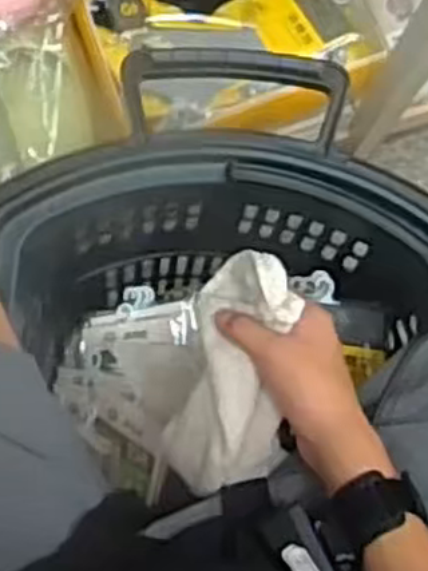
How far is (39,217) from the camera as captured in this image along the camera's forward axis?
70.0 cm

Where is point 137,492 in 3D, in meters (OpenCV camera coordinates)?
(-0.062, 0.165, 0.764)

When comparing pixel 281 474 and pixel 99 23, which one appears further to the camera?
pixel 99 23

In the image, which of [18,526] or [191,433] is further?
[191,433]

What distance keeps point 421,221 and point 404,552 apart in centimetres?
27.1

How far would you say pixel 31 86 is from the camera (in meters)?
0.952

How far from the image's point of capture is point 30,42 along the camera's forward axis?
944mm

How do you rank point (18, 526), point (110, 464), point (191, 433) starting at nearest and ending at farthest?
point (18, 526) < point (191, 433) < point (110, 464)

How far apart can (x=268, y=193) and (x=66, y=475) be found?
27.8cm

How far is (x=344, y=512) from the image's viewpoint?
0.570 meters

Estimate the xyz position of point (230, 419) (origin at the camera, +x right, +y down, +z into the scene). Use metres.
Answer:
(0.010, 0.086, 0.623)

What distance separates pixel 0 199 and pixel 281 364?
0.244 m

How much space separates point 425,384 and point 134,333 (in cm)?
30.0

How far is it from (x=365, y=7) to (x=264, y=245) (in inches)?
12.29

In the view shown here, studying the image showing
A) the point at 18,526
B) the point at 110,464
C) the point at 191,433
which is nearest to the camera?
the point at 18,526

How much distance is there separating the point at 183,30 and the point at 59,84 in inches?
5.39

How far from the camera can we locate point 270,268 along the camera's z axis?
0.632 meters

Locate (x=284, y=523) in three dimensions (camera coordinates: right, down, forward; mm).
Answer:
(42, 143, 583)

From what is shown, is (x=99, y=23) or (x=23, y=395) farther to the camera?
(x=99, y=23)

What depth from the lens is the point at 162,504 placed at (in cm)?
74.9

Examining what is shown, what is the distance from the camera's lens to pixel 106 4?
3.126 ft

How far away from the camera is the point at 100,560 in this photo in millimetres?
558

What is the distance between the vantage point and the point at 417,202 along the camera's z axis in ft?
2.373
